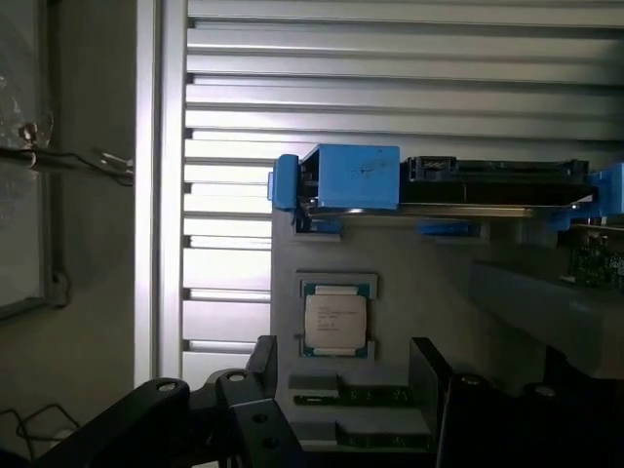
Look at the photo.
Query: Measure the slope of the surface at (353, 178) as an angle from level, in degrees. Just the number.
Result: 7
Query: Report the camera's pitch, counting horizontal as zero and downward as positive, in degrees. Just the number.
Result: 88
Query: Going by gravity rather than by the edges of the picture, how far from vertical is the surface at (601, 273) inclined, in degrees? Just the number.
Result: 6
